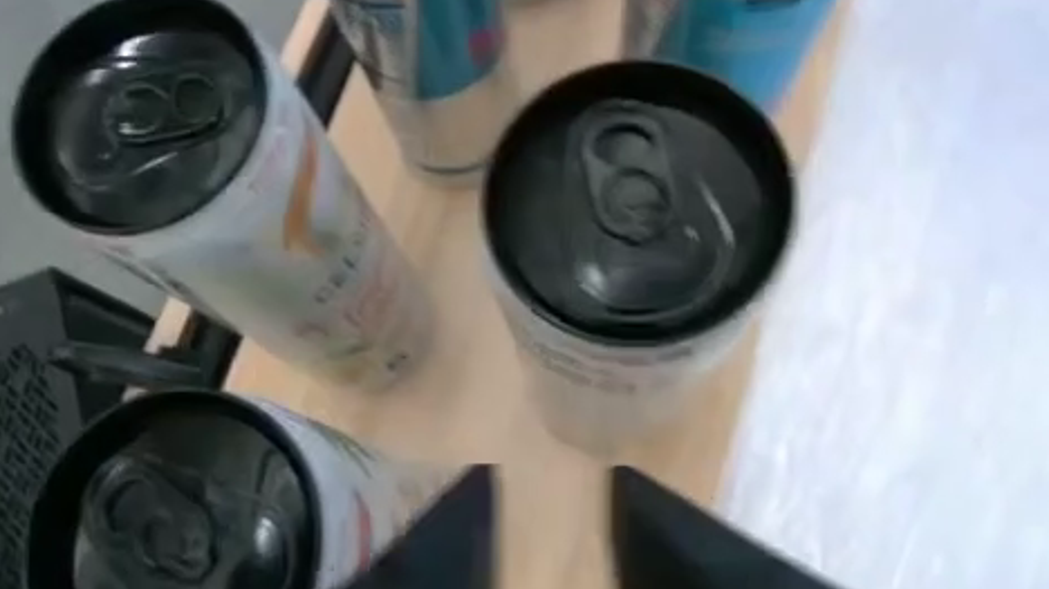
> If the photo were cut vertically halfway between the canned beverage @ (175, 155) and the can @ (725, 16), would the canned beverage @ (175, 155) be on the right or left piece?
left
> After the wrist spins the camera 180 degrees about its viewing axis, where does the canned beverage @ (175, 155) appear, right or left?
right
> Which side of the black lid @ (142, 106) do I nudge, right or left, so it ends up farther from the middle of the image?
right
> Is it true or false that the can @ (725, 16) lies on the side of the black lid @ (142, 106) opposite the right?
false
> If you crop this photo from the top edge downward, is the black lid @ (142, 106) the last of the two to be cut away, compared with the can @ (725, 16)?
yes
